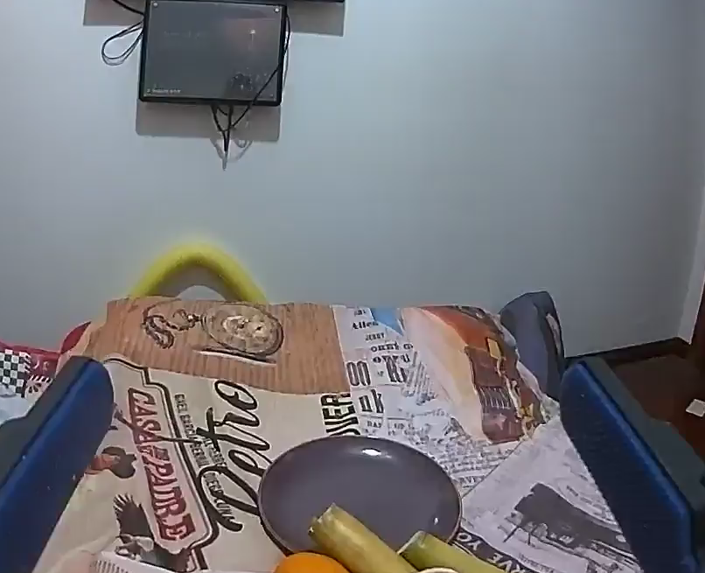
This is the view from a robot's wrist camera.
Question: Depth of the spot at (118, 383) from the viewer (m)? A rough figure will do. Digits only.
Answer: 0.6

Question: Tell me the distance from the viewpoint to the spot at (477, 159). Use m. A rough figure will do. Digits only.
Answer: 1.7

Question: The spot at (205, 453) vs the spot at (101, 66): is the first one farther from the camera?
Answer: no

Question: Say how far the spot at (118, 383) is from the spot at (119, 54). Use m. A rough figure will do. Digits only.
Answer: 1.1

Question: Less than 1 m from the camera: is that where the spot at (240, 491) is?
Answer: yes

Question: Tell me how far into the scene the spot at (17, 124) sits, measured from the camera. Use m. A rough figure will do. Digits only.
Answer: 1.3

